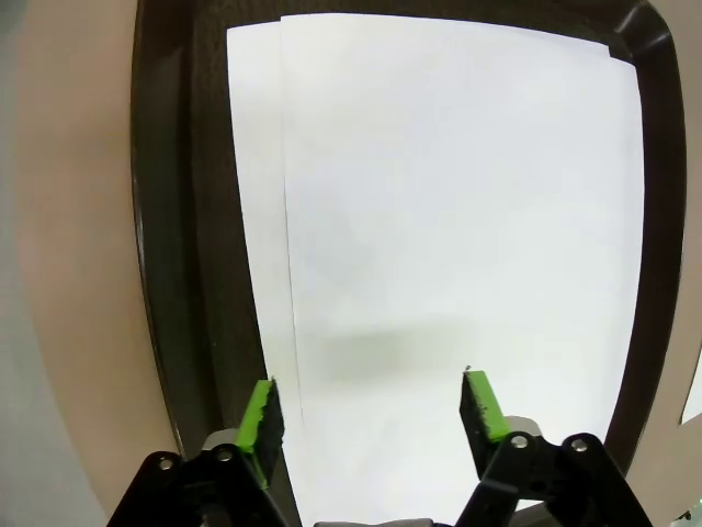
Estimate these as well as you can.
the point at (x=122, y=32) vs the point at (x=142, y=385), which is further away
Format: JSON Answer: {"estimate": "point at (x=142, y=385)"}
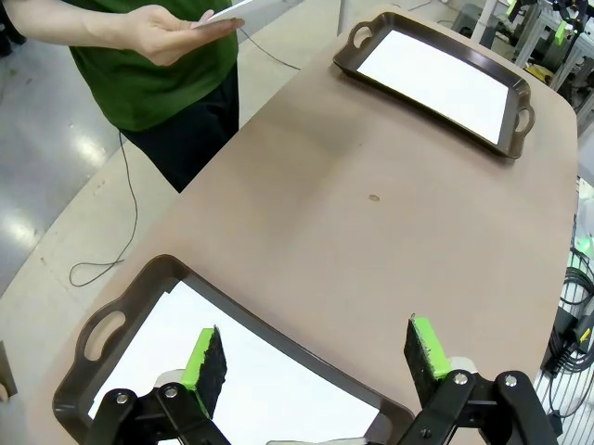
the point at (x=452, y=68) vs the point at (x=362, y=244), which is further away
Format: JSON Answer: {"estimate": "point at (x=452, y=68)"}
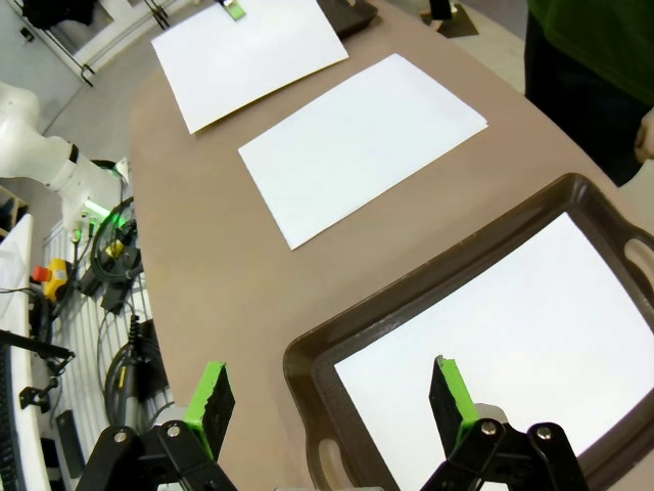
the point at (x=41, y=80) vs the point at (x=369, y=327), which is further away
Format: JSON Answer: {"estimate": "point at (x=41, y=80)"}
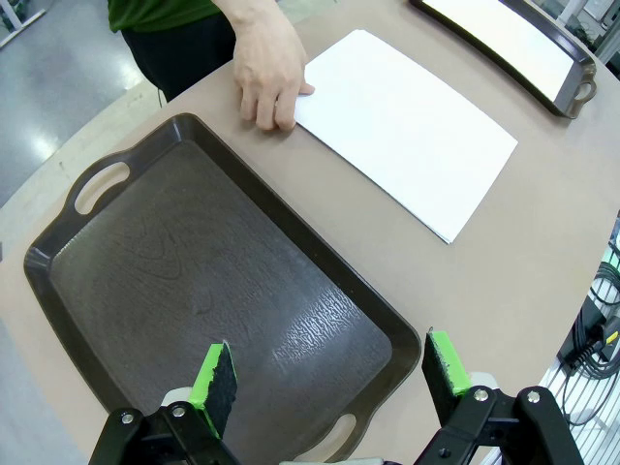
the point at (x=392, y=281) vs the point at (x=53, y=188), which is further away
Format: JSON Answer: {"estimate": "point at (x=53, y=188)"}
